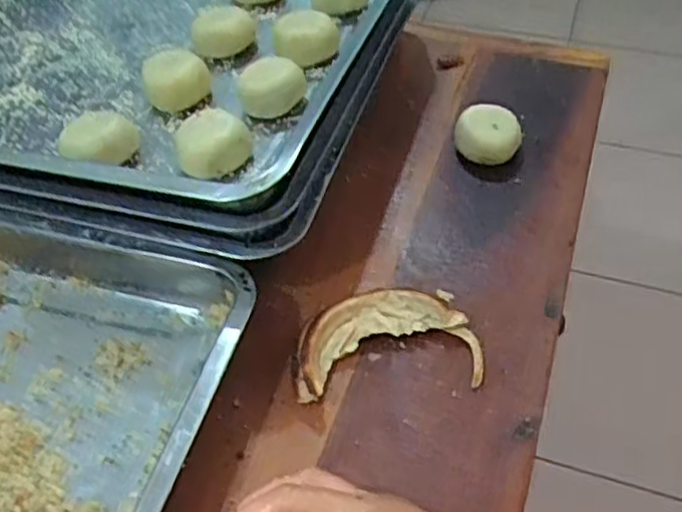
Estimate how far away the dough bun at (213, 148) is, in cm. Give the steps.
Opposite edges: (174, 143), (252, 143)
True span ≈ 5.5 cm
Span in the image = 252 − 174 = 78 px
Focal length ≈ 690 px
Distance from the camera = focal length × true span ÷ span in the image = 690 × 5.5 ÷ 78 = 48.7 cm
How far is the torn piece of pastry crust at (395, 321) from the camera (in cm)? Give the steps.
Opposite edges: (296, 357), (480, 342)
True span ≈ 12.0 cm
Span in the image = √((480 − 296)² + (357 − 342)²) = 185 px
Distance from the camera = focal length × true span ÷ span in the image = 690 × 12.0 ÷ 185 = 44.8 cm
